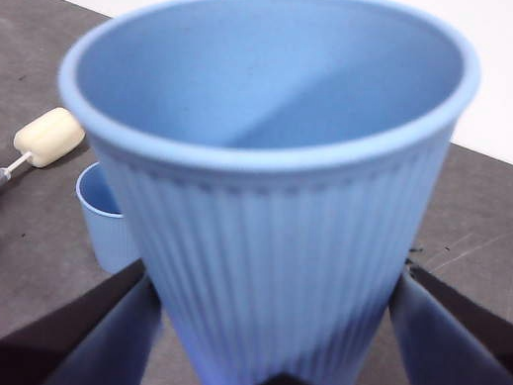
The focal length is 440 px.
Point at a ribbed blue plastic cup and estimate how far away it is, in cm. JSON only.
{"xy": [270, 128], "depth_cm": 12.7}
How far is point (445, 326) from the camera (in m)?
0.093
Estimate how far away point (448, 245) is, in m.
0.619
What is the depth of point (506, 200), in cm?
73.1
